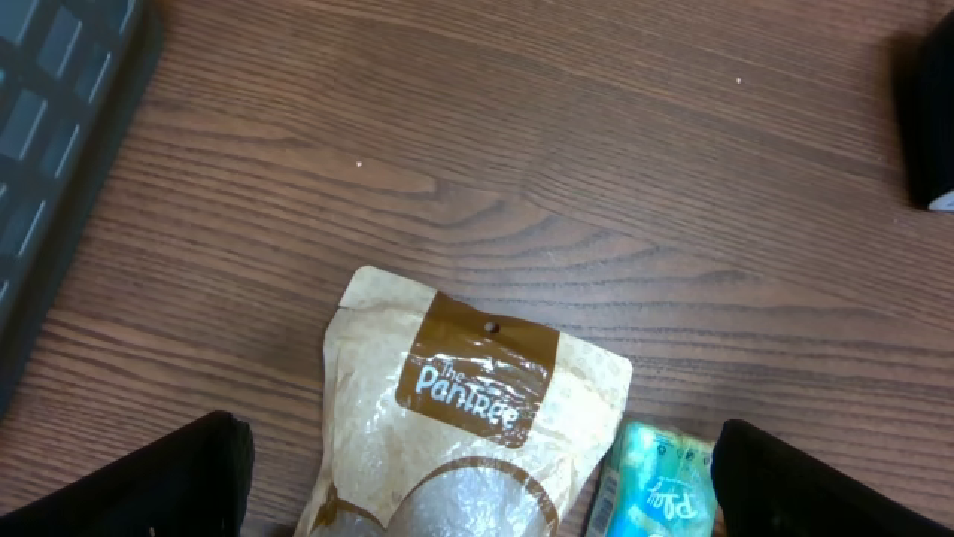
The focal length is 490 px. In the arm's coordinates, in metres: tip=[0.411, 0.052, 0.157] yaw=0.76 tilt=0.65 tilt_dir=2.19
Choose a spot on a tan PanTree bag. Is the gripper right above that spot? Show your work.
Tan PanTree bag: at (464, 434)
Going straight down, the gripper lands at: (446, 393)
Gap right in the image ~ 0.008 m
Gap up in the image ~ -0.019 m
Image right, in the arm's axes = (cos(yaw), sin(yaw)) = (cos(0.76), sin(0.76)) = (0.725, 0.689)
Image up, in the arm's axes = (-sin(yaw), cos(yaw)) = (-0.689, 0.725)
Move = gap right * image right + gap up * image up = 0.008 * (0.725, 0.689) + (-0.019) * (-0.689, 0.725) = (0.019, -0.008) m
Goal = tip + move = (0.411, 0.052) + (0.019, -0.008) = (0.430, 0.044) m
Distance to move = sqrt(0.019**2 + (-0.008)**2) = 0.021 m
Lined up (within 0.02 m)? 0.021 >= 0.02, so no
